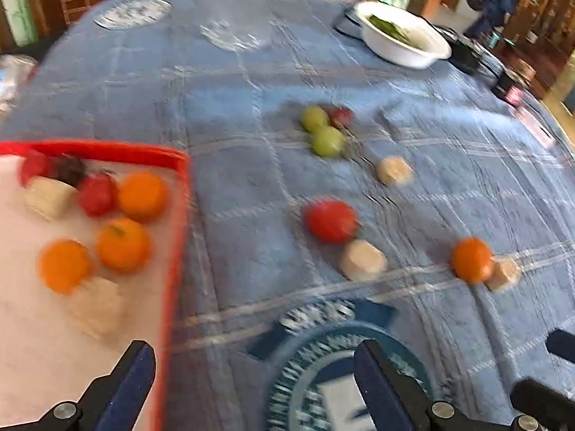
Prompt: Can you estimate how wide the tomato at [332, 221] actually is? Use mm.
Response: 35 millimeters

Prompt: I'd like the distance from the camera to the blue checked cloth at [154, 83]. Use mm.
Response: 303 millimeters

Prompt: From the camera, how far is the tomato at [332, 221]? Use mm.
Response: 212 millimeters

